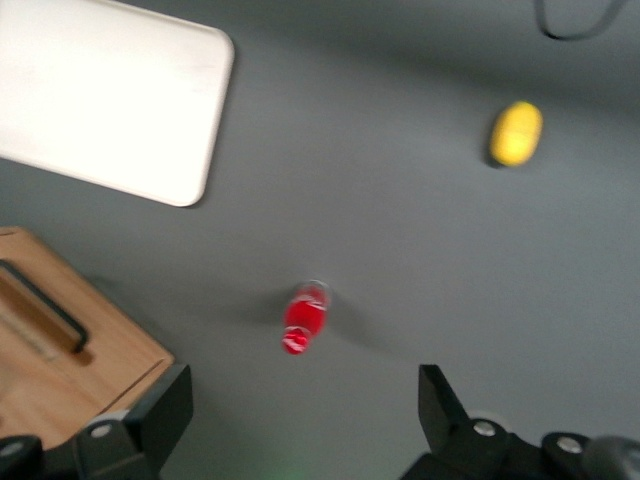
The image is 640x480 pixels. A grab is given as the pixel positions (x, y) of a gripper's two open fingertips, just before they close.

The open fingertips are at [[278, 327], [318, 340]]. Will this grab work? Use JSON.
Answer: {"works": true}

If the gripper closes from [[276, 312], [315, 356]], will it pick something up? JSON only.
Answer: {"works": true}

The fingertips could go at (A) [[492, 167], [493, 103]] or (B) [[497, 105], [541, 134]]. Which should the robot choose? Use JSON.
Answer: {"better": "B", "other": "slips"}

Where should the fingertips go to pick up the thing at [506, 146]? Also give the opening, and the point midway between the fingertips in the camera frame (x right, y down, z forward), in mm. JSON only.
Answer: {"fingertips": [[503, 106], [526, 161]], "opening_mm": 87, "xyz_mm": [274, -153, 552]}

